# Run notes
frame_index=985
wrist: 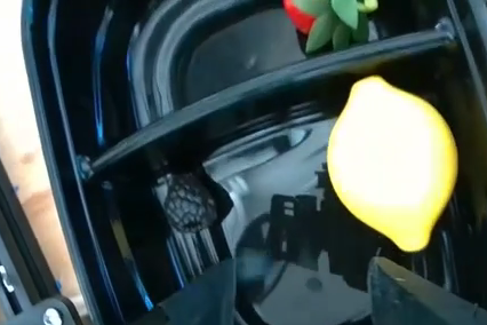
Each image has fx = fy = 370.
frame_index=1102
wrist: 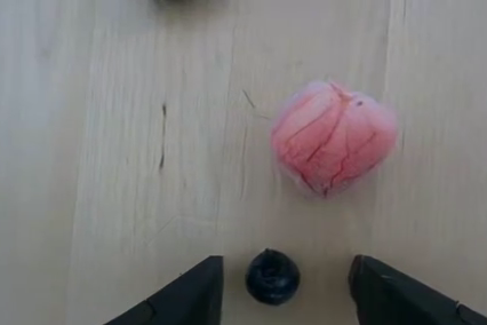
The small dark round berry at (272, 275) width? 15 mm
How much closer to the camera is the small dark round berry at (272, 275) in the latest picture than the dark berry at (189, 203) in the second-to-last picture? 60 mm
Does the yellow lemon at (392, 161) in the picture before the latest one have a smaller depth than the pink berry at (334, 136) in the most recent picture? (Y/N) N
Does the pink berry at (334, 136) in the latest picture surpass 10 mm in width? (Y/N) Y
